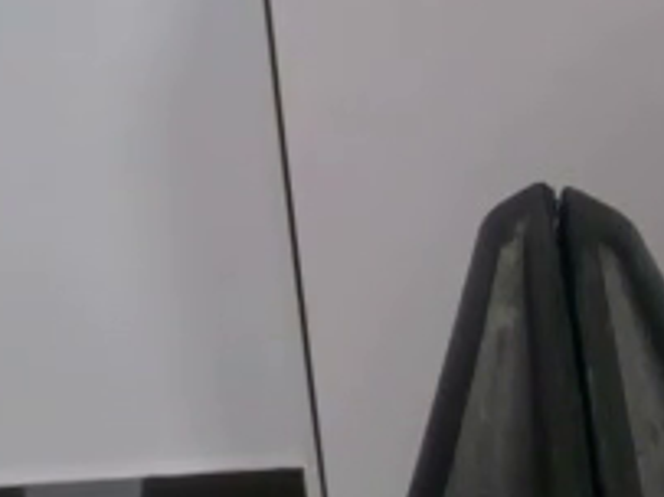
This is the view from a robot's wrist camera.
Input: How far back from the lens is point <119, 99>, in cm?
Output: The distance from the camera to point <119, 99> is 75.9cm.
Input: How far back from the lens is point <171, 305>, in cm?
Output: The distance from the camera to point <171, 305> is 87.5cm.
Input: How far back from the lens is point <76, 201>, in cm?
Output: The distance from the camera to point <76, 201> is 81.1cm.
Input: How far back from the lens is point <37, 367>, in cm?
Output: The distance from the camera to point <37, 367> is 91.7cm.
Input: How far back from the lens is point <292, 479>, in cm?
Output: The distance from the camera to point <292, 479> is 99.5cm.
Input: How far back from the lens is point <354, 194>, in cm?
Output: The distance from the camera to point <354, 194> is 52.6cm.
